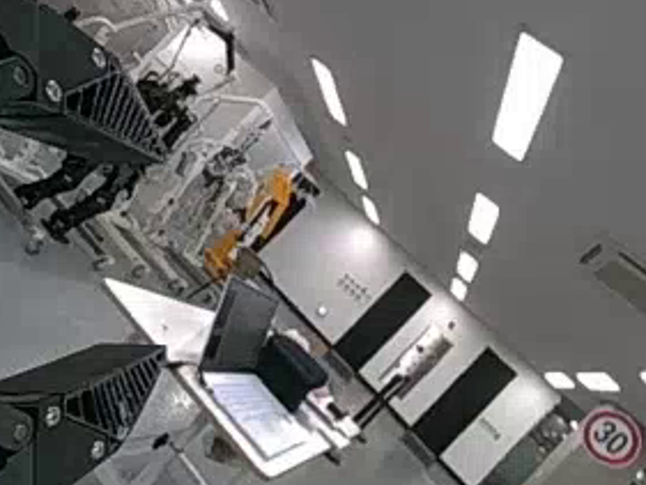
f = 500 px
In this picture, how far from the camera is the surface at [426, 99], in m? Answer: 4.27 m.
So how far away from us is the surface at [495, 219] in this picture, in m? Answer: 5.09 m.
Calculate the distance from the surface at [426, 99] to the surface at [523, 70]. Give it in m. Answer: 1.51 m.
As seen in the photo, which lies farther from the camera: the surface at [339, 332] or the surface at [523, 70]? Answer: The surface at [339, 332].
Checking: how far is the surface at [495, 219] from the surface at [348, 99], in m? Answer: 2.16 m.
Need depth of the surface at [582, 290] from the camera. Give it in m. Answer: 4.77 m.
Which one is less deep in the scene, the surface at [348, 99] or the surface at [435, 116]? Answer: The surface at [435, 116].
